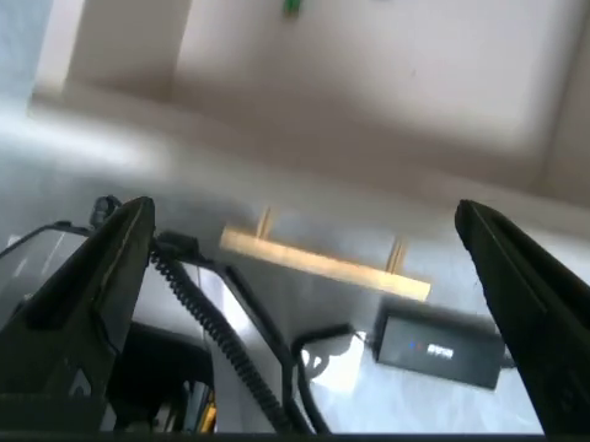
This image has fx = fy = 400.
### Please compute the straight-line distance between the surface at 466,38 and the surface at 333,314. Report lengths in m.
0.526m

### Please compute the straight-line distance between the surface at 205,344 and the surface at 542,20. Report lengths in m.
0.499m

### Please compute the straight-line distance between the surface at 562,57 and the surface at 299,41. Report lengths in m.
0.233m

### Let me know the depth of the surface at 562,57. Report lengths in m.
0.362m

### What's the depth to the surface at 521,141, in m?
0.363m

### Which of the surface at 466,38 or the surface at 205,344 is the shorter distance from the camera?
the surface at 466,38

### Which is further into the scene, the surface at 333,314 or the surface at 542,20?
the surface at 333,314

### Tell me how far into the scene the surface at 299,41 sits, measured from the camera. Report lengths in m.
0.361m

